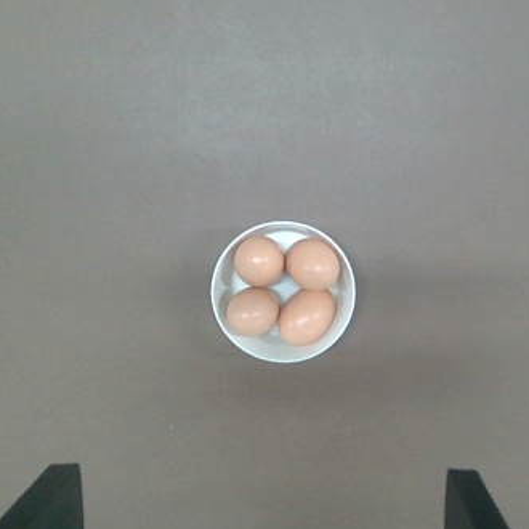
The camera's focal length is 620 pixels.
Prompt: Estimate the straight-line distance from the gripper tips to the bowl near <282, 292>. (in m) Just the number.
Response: 0.375

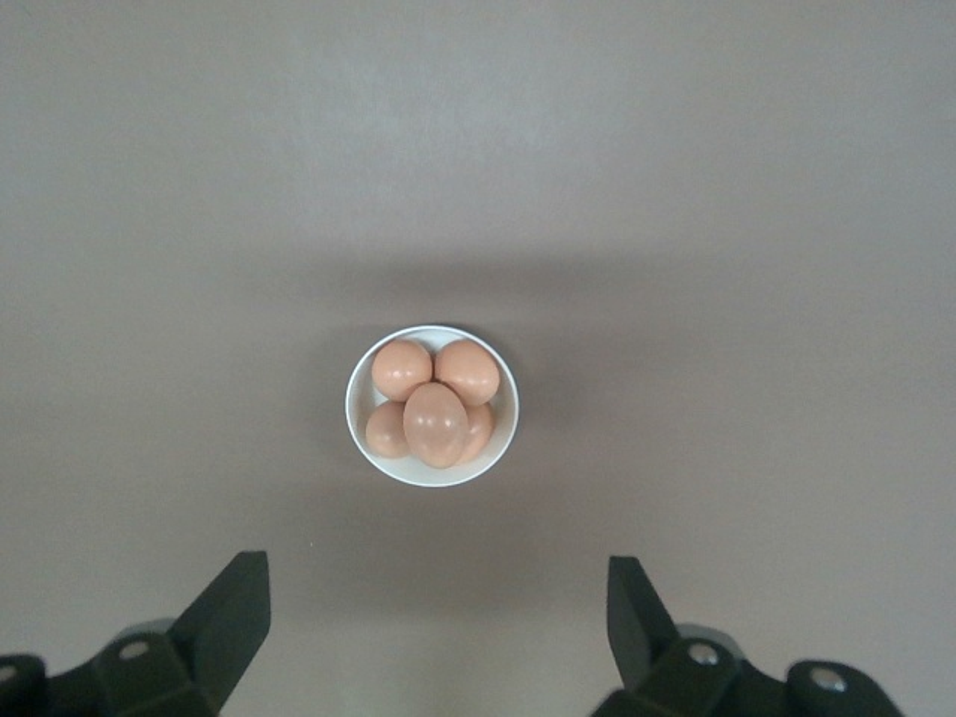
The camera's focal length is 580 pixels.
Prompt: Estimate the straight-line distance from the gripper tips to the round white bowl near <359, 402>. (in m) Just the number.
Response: 0.259

